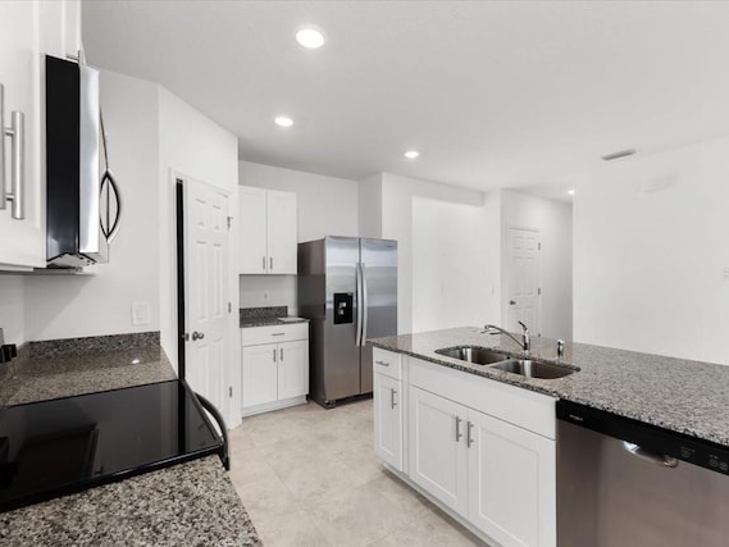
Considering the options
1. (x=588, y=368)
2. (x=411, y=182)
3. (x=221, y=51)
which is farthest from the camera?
(x=411, y=182)

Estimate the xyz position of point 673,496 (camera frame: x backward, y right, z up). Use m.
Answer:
(-1.18, 1.00, -0.72)

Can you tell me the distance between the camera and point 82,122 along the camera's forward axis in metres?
0.68

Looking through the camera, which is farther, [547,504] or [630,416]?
[547,504]

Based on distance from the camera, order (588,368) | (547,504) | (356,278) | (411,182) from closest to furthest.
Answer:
(547,504), (588,368), (356,278), (411,182)

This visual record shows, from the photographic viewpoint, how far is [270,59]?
7.12ft

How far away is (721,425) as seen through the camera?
1.10 metres

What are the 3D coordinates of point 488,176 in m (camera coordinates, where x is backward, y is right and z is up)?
(-4.70, 1.58, 1.24)

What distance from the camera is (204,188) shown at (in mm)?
2813

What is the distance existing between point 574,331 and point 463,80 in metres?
3.57

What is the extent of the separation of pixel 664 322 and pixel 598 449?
332 centimetres

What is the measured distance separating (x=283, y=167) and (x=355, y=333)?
205 centimetres

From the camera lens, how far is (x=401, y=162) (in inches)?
162

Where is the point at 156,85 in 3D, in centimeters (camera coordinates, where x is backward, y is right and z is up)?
(-243, -132, 120)

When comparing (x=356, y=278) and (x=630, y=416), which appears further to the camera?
(x=356, y=278)

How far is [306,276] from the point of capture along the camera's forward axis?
163 inches

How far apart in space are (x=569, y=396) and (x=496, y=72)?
193 cm

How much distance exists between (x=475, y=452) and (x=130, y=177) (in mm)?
2505

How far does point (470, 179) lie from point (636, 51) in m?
2.86

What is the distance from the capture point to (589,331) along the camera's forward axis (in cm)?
446

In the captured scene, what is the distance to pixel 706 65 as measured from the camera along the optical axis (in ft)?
7.14

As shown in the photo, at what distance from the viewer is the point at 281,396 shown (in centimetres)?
376
